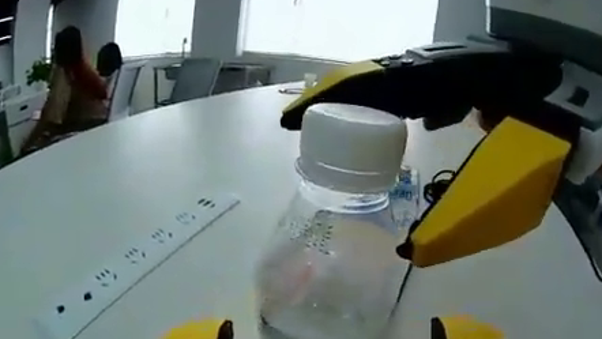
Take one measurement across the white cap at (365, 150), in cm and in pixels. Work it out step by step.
True span ≈ 3.0 cm
Edge pixels: (301, 141), (402, 156)
Apparent span = sqrt((402 - 301)^2 + (156 - 141)^2) = 102 px
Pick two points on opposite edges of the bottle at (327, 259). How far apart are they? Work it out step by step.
True span ≈ 4.8 cm
Edge pixels: (270, 242), (396, 280)
Apparent span = sqrt((396 - 270)^2 + (280 - 242)^2) = 132 px
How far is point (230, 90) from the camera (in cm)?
215.0
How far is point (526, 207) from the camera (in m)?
0.072
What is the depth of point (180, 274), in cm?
24.1
